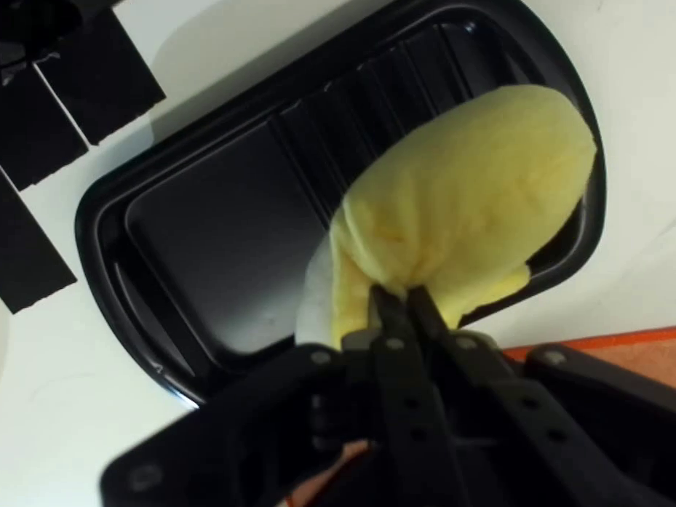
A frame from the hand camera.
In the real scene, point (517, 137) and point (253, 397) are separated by 4.2 in, point to point.
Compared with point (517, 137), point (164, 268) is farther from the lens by 5.5 in.
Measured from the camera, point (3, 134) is 10.8 in away.
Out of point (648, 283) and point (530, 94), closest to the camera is point (530, 94).
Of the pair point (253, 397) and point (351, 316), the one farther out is point (351, 316).
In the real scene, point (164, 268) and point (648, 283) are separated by 10.4 in, point to point.
